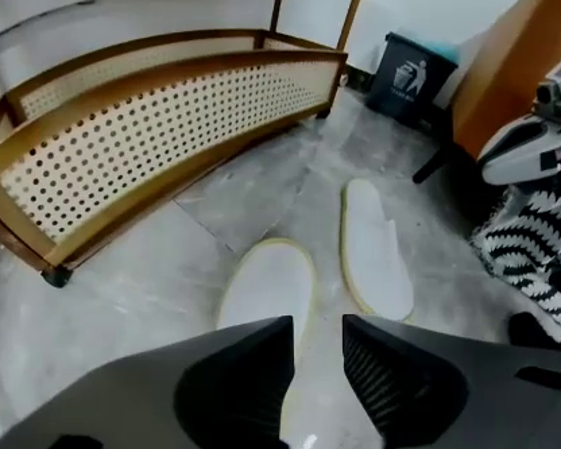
I need the actual distance from the point at (379, 144) to the point at (216, 217), not the on-screen one. No need to be exact. Tell me briefly. -> Roughly 48 cm.
The point at (457, 111) and the point at (254, 101): distance? No need to be exact. Tell me briefly. -> Roughly 48 cm.
Would you say the point at (182, 186) or the point at (428, 69) is farther from the camera? Tell me briefly. -> It would be the point at (428, 69).
How far away does the point at (254, 101) sit from the point where this was shot? No need to be exact. Tell me briefly. -> I'd estimate 30 cm.
For my depth test, please say which of the point at (235, 267) and the point at (379, 144) is the farther object. Tell me briefly. -> The point at (379, 144), it's more distant.
Along the viewing direction, how far away is the point at (216, 217)? No need to be exact. Tell me briefly. -> Roughly 30 cm from the viewpoint.
The point at (457, 111) is how far from the camera? No need to be exact. Tell me briefly. -> Somewhere near 34 cm.
